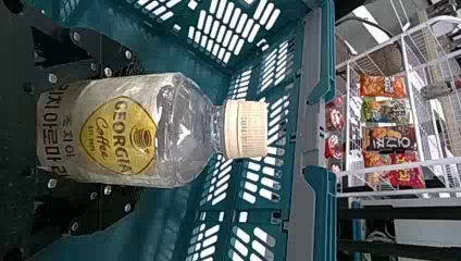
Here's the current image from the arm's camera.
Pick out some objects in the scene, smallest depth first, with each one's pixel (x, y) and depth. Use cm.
- teal plastic crate: [279, 53], 37.5 cm
- red snack bag: [410, 177], 101.2 cm
- green snack bag: [373, 111], 124.0 cm
- red snack bag: [371, 86], 131.7 cm
- red snack bag: [333, 147], 135.5 cm
- red snack bag: [334, 121], 141.8 cm
- red snack bag: [337, 102], 150.2 cm

